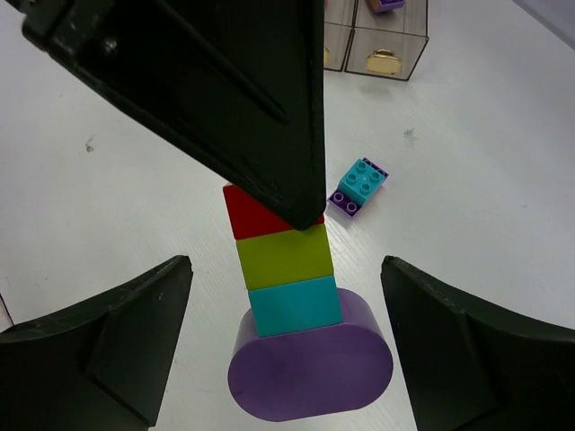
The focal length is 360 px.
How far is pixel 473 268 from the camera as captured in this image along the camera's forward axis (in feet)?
1.13

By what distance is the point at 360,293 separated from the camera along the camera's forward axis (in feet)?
1.10

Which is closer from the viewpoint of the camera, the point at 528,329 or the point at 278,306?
the point at 528,329

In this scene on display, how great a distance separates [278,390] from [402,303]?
2.22 inches

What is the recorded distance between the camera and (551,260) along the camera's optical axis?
34.8 cm

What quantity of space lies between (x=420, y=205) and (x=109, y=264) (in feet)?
1.05

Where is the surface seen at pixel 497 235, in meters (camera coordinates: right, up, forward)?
(0.216, -0.022, 0.356)

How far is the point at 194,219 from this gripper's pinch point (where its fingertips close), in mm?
230

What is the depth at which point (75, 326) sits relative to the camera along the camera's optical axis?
0.07m

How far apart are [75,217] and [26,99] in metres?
0.17

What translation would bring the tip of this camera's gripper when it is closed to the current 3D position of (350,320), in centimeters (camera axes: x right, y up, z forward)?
(2.4, -1.8, -2.0)

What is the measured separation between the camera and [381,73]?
16.28 inches

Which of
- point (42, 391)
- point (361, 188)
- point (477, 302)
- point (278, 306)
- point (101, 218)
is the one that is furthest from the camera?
point (101, 218)

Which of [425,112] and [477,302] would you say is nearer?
[477,302]

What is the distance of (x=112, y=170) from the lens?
1.241ft

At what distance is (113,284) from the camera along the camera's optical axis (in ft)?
1.11

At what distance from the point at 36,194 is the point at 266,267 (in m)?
0.35

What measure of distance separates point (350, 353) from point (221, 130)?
3.60 inches

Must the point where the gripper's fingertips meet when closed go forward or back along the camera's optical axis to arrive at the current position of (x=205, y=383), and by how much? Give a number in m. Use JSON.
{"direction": "forward", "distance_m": 0.159}

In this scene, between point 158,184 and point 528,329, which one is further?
point 158,184

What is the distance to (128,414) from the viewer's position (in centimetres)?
9.4

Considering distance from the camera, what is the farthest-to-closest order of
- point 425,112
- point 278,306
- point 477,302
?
1. point 425,112
2. point 278,306
3. point 477,302

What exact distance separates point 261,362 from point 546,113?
0.45 m

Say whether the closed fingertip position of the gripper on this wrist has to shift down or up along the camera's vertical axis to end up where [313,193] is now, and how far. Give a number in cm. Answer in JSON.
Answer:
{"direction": "up", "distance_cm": 2.7}

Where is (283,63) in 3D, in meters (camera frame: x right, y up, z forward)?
(0.000, 0.040, 0.093)

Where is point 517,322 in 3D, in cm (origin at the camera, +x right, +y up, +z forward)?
(5.1, -2.4, 7.7)

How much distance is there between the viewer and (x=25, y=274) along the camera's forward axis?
0.34m
